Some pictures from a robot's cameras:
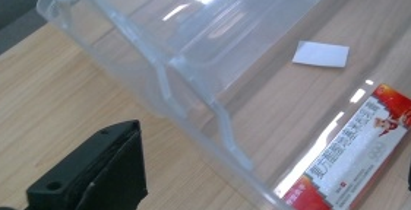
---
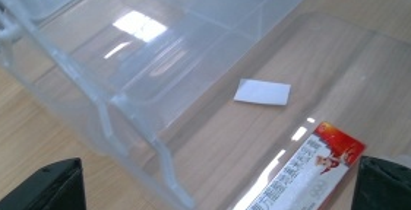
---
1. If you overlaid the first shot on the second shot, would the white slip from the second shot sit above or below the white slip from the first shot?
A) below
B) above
A
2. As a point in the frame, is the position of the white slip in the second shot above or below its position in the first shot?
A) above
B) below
B
